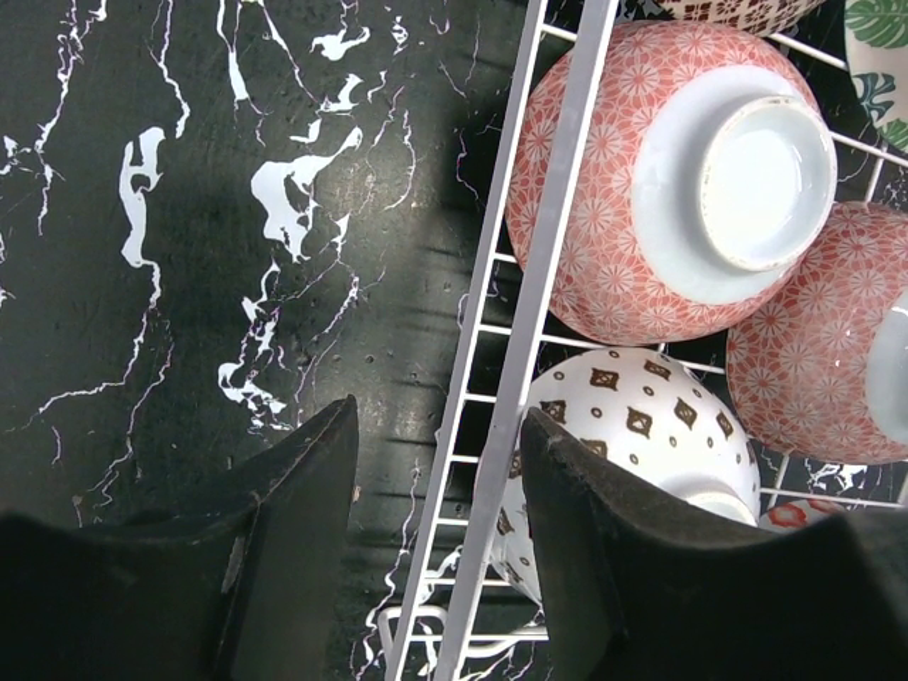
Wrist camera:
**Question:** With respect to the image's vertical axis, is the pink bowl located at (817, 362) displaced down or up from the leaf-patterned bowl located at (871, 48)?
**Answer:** down

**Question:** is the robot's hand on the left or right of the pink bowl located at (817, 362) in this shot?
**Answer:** left

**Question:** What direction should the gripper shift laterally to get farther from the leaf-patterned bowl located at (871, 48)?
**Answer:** left

